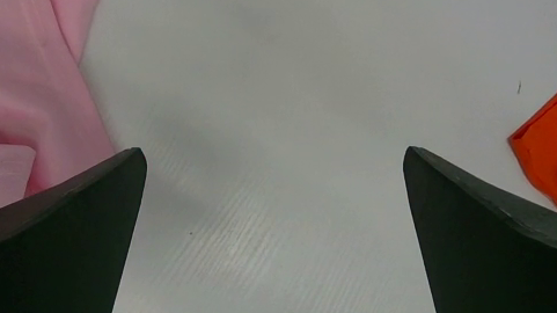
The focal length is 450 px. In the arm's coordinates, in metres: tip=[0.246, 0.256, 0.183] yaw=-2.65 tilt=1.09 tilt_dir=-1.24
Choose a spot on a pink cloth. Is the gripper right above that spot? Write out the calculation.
Pink cloth: pixel (4, 124)
Going straight down, the gripper lands at: (203, 175)
Error right in the image ≈ -0.119 m
Error up in the image ≈ 0.028 m
Image right, in the arm's axes = (cos(yaw), sin(yaw)) = (cos(-2.65), sin(-2.65)) = (-0.882, -0.472)
Image up, in the arm's axes = (-sin(yaw), cos(yaw)) = (0.472, -0.882)
Move = error right · image right + error up · image up = -0.119 · (-0.882, -0.472) + 0.028 · (0.472, -0.882) = (0.118, 0.031) m
Goal = tip + move = (0.246, 0.256) + (0.118, 0.031) = (0.364, 0.287) m
Length of the move = √(0.118² + 0.031²) = 0.122 m
Lined up (within 0.02 m)? 0.122 ≥ 0.02, so no
